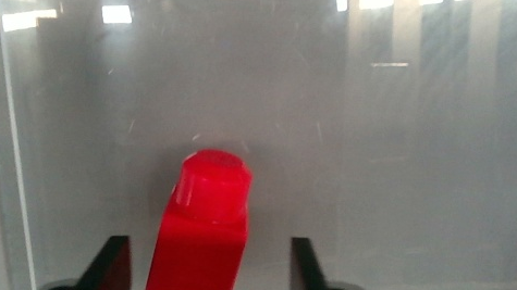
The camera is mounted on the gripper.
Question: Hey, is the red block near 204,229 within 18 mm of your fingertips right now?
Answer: no

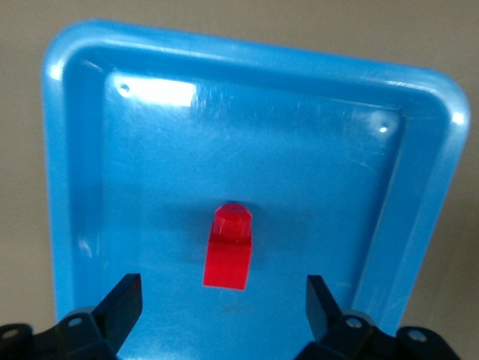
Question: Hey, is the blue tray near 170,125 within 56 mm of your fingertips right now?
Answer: no

